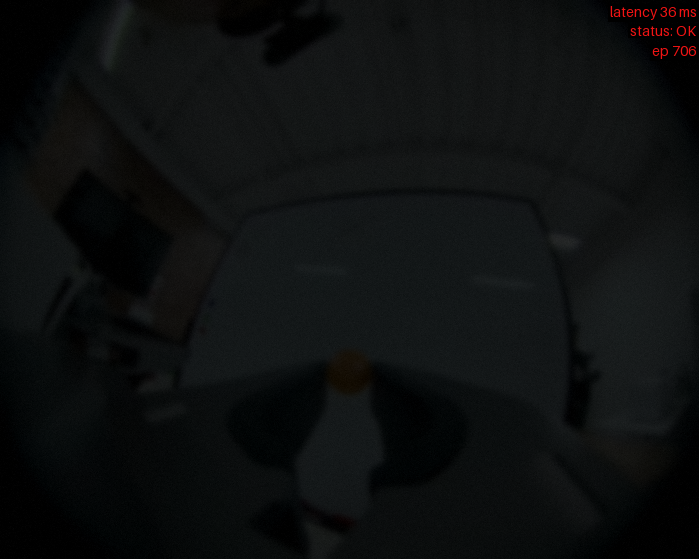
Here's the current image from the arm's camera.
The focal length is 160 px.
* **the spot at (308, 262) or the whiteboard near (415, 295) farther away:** spot at (308, 262)
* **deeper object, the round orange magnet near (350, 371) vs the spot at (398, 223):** spot at (398, 223)
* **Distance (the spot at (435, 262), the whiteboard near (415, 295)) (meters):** 0.10
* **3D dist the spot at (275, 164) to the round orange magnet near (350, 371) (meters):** 2.53
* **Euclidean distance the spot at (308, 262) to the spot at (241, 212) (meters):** 3.06
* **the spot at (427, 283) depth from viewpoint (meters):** 0.34
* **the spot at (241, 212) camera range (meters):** 2.60
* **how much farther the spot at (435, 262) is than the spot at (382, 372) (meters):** 0.27
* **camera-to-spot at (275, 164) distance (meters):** 1.82
